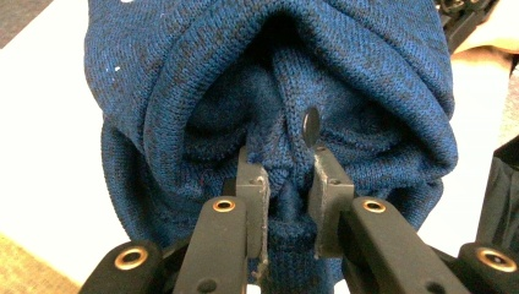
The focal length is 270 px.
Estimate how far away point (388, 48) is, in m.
0.08
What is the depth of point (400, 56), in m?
0.08
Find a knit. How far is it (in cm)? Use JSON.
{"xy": [288, 184], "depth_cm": 8.7}
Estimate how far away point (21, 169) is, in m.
0.29
